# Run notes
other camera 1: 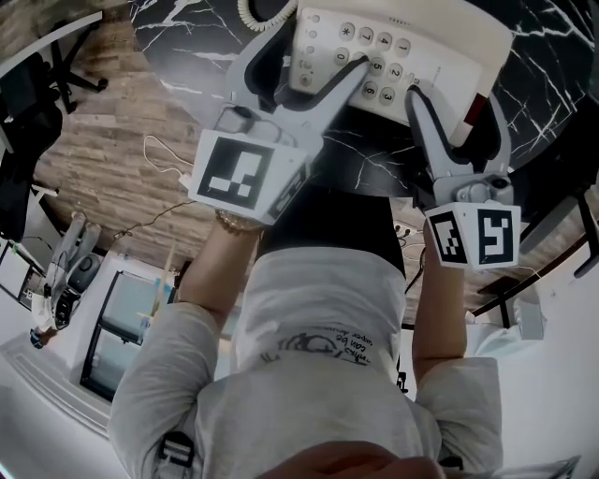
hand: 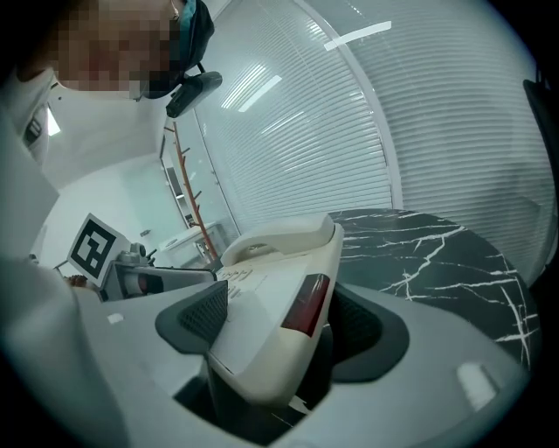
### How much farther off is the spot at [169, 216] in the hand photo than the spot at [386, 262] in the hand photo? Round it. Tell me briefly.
209 cm more distance.

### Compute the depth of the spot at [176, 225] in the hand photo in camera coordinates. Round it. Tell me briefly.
About 241 cm.

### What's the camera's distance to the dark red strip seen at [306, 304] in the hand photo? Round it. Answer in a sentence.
It's 6 cm away.

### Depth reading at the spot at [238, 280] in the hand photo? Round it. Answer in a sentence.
Its depth is about 11 cm.

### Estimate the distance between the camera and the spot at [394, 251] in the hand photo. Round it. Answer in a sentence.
I'd estimate 23 cm.

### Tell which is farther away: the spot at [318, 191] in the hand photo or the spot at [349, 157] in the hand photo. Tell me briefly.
the spot at [318, 191] in the hand photo

